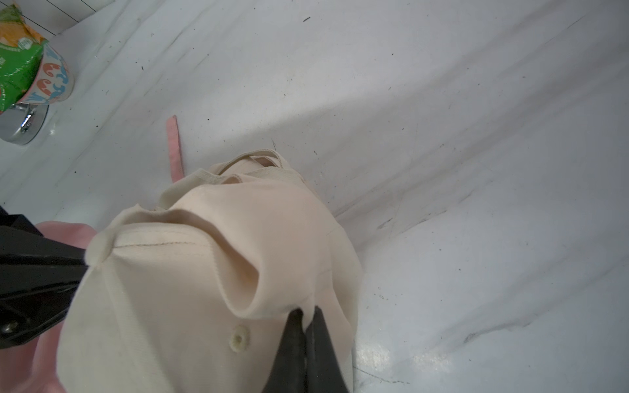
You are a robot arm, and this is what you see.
distance from camera to the point at (392, 158) = 216 mm
farther one between the point at (387, 231) and the point at (188, 278) = the point at (387, 231)
depth reading for the point at (202, 201) = 114 mm
the point at (544, 373) distance from viewpoint = 163 mm
